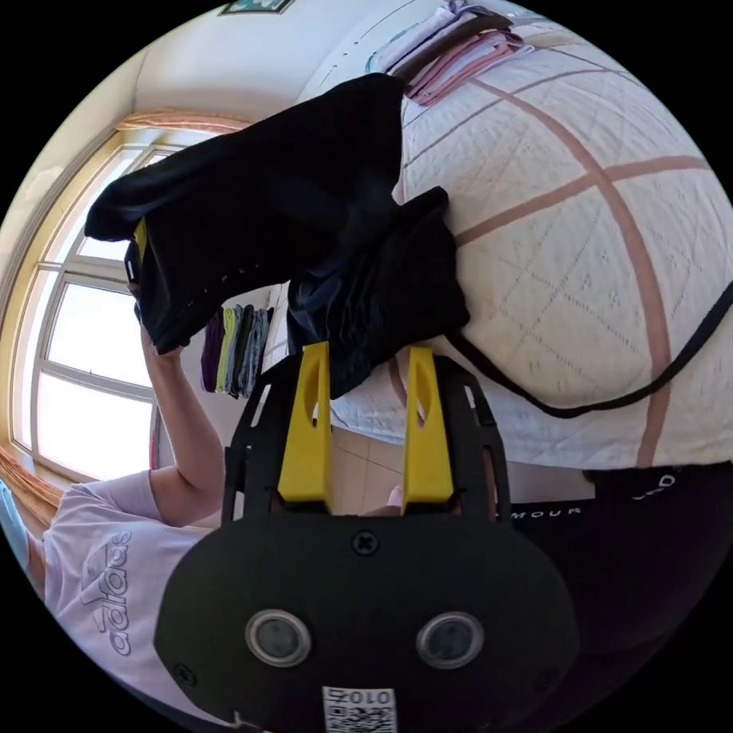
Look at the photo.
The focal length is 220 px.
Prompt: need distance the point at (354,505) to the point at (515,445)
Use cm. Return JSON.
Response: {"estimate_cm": 134.5}

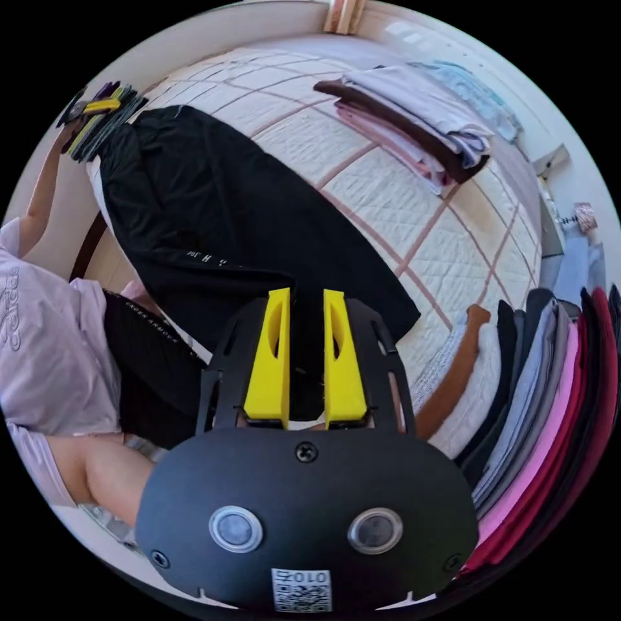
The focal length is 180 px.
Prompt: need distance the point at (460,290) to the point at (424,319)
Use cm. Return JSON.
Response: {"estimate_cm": 10.9}

